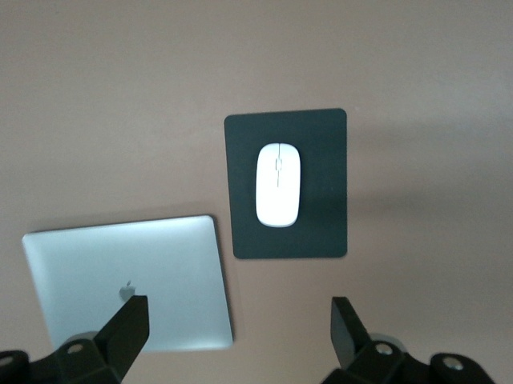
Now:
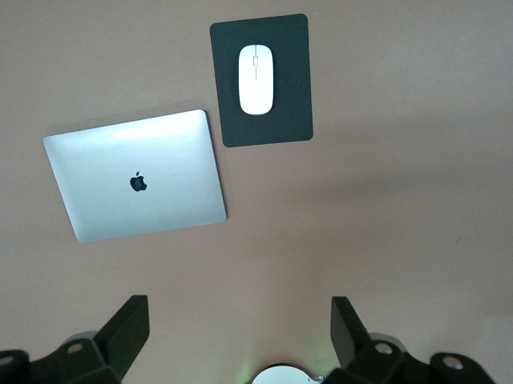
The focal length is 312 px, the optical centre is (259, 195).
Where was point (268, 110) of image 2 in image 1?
[292, 221]
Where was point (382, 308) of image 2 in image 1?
out of view
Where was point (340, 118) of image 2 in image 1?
[382, 234]
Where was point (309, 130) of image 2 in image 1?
[341, 246]
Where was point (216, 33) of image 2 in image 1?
[232, 126]
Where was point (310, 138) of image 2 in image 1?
[343, 255]
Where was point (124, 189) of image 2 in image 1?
[112, 299]
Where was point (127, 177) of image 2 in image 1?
[117, 286]
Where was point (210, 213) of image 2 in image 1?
[213, 336]
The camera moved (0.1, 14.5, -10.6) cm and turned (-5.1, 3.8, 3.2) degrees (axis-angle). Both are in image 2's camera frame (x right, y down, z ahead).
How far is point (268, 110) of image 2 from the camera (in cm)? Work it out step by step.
Match in image 1: (292, 221)
Lens distortion: small
Without the rotation = (292, 221) rotated by (5.1, -3.8, -3.2) degrees = (272, 192)
Shift in y = 192 − 110 = 82 px
Pixels from centre = 192 − 195 = -3 px
Depth = (focal length × move down − pixels from centre × move ahead) / shift = (312 × 14.5 − (-3) × (-10.6)) / 82 = (4524 − 31.8) / 82 = 4492.2 / 82 = 54.8 cm
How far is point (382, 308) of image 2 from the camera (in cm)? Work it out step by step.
Match in image 1: out of view, so can't triangulate
Depth ≈ 65.6 cm
